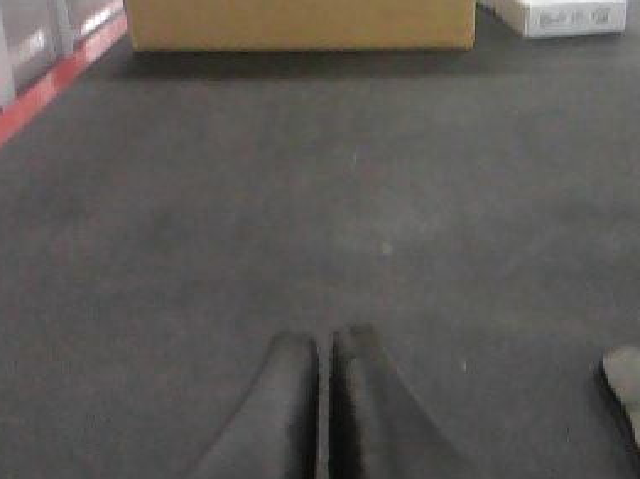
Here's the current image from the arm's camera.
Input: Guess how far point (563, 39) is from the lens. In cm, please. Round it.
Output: About 108 cm.
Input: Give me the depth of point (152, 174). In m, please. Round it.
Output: The depth is 0.73 m.
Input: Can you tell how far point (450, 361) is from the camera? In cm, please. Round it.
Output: Estimated at 47 cm.
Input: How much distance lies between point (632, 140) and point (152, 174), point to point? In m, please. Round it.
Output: Somewhere around 0.43 m.
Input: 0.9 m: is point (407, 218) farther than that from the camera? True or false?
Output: False
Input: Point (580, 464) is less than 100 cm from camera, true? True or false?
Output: True
